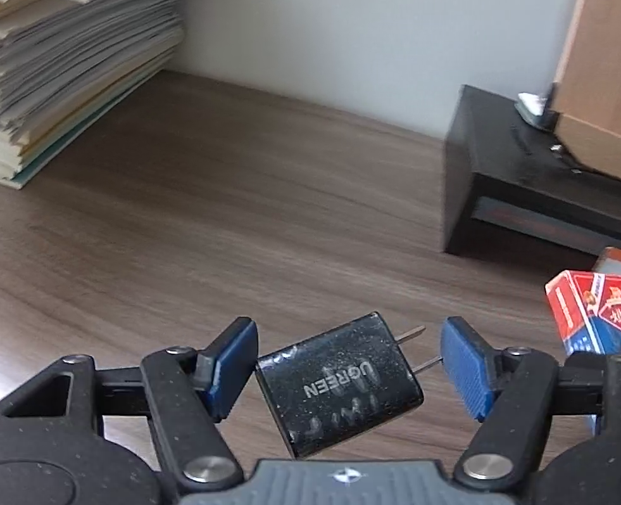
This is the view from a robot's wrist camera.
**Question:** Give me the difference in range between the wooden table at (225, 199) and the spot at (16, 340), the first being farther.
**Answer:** Roughly 5.1 inches farther from the camera.

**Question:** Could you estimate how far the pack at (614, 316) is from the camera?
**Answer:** About 7.1 inches from the camera.

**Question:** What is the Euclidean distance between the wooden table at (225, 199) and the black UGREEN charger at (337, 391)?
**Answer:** 10.6 inches

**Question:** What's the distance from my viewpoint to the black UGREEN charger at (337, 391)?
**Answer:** The camera is 4.8 inches from the black UGREEN charger at (337, 391).

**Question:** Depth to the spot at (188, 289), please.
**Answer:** The spot at (188, 289) sits about 11.6 inches away.

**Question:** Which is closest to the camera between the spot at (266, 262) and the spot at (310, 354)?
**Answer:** The spot at (310, 354) is the nearer one.

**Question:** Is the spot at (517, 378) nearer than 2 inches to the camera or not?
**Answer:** No.

